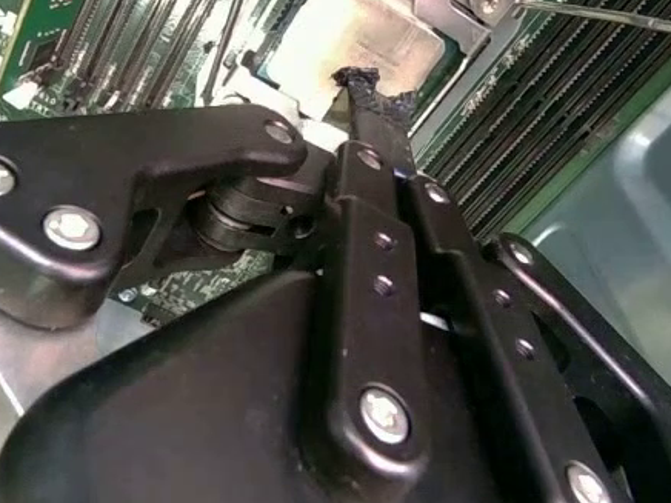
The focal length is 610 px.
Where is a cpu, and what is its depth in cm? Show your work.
Position in the image: (342, 26)
Opposite edges: (299, 104), (402, 1)
Span in pixels = sqrt((402 - 299)^2 + (104 - 1)^2) = 146 px
True span: about 4.4 cm
Distance = focal length * true span / span in pixels = 610 * 4.4 / 146 = 18.4 cm
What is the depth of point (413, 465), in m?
0.06
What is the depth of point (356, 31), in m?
0.18
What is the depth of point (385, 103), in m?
0.17
